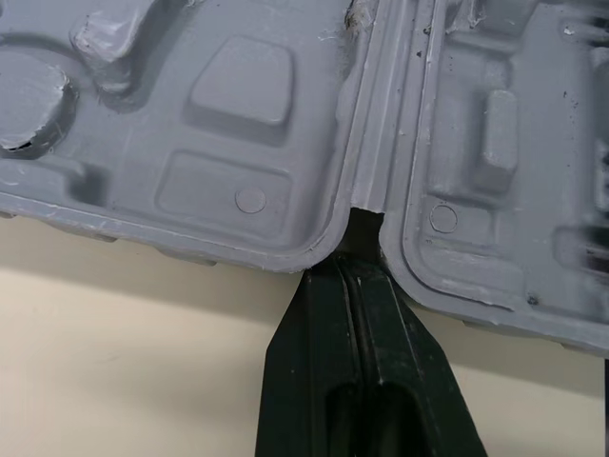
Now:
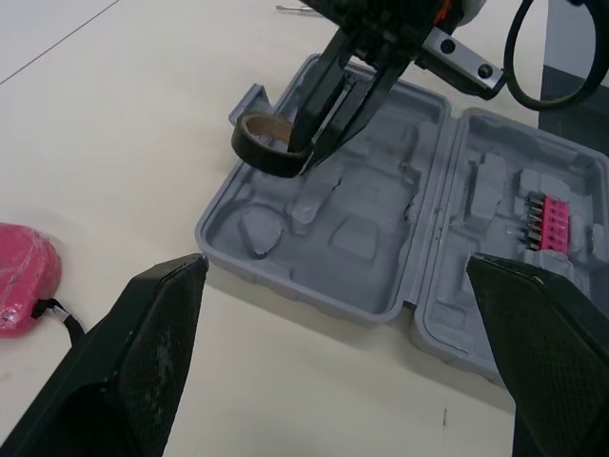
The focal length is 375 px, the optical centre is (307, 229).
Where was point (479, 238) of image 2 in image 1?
[509, 50]
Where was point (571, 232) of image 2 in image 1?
out of view
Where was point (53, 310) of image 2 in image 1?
out of view
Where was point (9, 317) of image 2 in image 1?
out of view
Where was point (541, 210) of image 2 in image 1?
out of view
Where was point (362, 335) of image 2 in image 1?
[274, 292]
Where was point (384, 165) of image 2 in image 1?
out of view
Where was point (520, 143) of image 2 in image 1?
out of view
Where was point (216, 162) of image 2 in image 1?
out of view
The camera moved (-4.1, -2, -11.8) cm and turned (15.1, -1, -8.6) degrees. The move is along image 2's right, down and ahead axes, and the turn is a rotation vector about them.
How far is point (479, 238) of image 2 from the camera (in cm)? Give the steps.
Match in image 1: (509, 50)
Lens distortion: small
Without the rotation = (509, 50) rotated by (-15.1, 1, 8.6) degrees = (518, 188)
Parallax in y = 188 - 238 = -50 px
Pixels from centre = 188 - 229 = -41 px
Depth = (focal length * move down - pixels from centre * move ahead) / parallax = (375 * (-2) - (-41) * (-11.8)) / (-50) = (-750 - 483.8) / (-50) = -1233.8 / (-50) = 24.7 cm
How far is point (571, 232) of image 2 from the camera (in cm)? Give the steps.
Match in image 1: out of view, so can't triangulate
Depth by eye ≈ 24.4 cm
